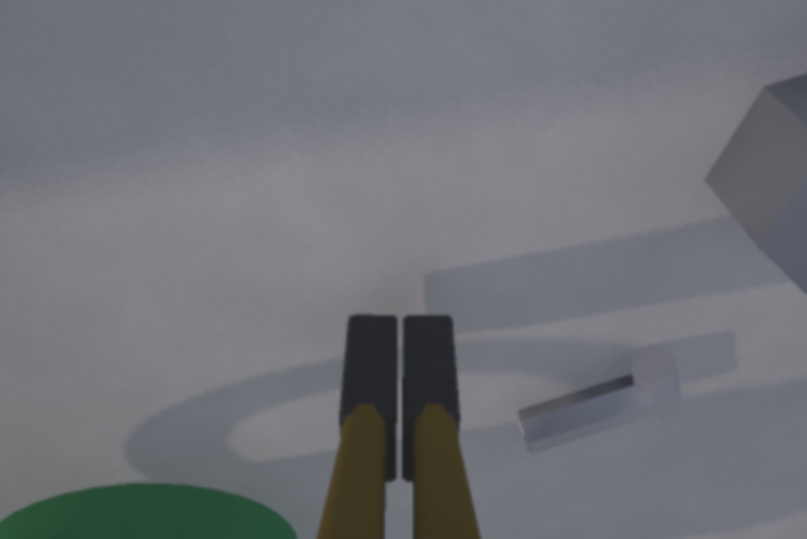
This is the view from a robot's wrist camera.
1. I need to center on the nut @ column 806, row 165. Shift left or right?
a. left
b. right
b
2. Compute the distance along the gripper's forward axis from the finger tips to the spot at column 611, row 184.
1.1 cm
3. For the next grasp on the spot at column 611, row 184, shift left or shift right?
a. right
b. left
a
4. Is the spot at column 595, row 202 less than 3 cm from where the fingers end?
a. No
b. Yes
a
